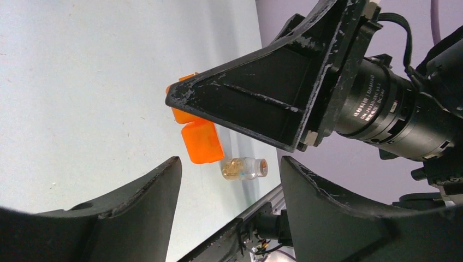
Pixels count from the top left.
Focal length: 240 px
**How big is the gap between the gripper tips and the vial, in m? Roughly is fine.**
Straight-line range from the fingertips to the vial: 0.36 m.

